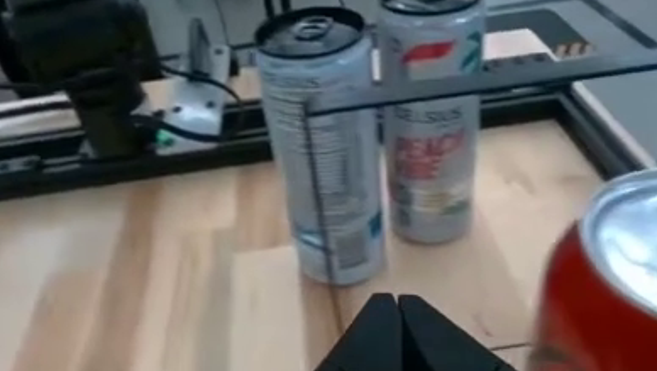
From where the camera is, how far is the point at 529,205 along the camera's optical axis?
1.242 feet

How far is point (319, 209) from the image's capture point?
11.72 inches

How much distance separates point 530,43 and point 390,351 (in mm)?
563

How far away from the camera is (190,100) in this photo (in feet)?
1.638

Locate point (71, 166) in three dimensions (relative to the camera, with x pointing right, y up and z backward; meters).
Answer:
(-0.207, 0.014, -0.451)

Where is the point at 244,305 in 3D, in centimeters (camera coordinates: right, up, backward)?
(-5.2, -7.5, -33.7)

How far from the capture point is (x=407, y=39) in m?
0.279

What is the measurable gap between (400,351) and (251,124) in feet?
1.337

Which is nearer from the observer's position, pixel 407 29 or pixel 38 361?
pixel 407 29

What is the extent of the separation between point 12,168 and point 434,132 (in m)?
0.343

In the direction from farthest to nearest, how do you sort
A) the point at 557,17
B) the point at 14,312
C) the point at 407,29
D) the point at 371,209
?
the point at 557,17
the point at 14,312
the point at 371,209
the point at 407,29

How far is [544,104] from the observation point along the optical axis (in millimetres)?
452

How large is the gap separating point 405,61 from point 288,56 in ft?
0.222

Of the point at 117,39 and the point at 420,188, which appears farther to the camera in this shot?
the point at 117,39

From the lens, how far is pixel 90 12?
400mm

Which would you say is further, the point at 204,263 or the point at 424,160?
the point at 204,263

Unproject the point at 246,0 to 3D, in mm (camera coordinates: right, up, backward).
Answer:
(-448, 1010, -3112)

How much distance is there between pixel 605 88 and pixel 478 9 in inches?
84.45

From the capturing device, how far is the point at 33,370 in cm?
31.7

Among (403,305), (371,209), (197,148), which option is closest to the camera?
(403,305)

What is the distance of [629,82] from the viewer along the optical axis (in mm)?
2155

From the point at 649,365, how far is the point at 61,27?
1.348ft

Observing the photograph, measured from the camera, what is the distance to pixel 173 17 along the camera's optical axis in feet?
9.889
